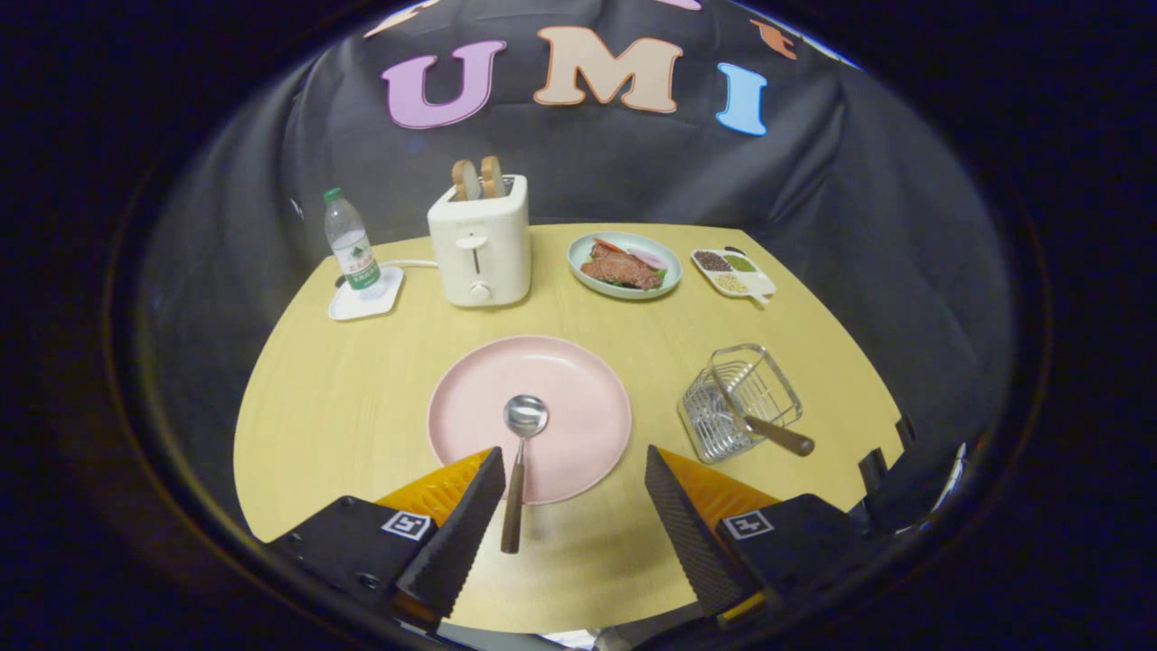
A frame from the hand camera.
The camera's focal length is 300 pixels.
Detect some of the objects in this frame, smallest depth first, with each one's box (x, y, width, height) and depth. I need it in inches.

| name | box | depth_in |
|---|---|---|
| pink plate | [428, 336, 204, 168] | 11.3 |
| metal spoon | [501, 394, 48, 159] | 11.3 |
| metal wire basket | [679, 344, 125, 120] | 12.2 |
| white toaster | [428, 175, 103, 132] | 12.9 |
| white coaster | [328, 266, 76, 55] | 15.1 |
| cooked meat | [580, 244, 82, 46] | 18.2 |
| white divided tray | [691, 249, 85, 54] | 20.3 |
| light blue plate | [568, 231, 114, 69] | 20.4 |

